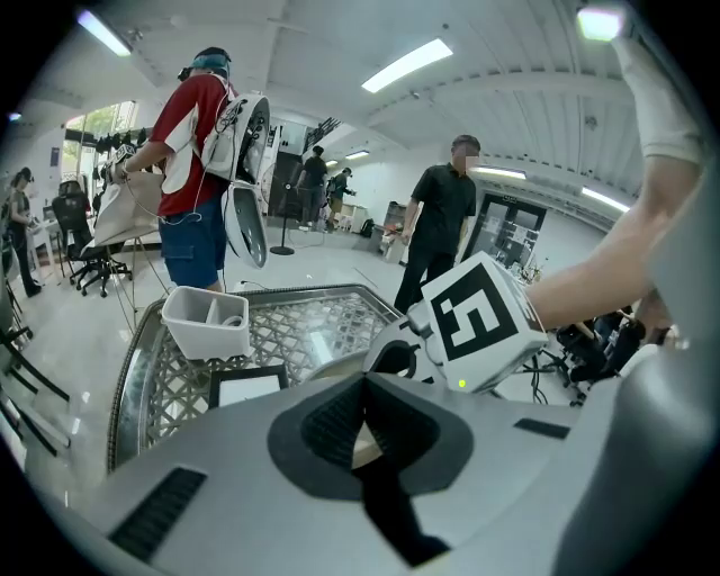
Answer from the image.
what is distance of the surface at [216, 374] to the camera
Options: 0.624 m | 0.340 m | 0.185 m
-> 0.185 m
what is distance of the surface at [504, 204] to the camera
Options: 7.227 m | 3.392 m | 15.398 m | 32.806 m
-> 3.392 m
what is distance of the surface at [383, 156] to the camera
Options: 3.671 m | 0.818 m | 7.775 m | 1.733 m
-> 3.671 m
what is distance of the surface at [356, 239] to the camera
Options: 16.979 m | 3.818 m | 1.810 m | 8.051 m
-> 3.818 m
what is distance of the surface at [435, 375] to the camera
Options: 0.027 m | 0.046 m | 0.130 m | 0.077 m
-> 0.130 m
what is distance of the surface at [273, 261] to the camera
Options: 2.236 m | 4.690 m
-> 2.236 m
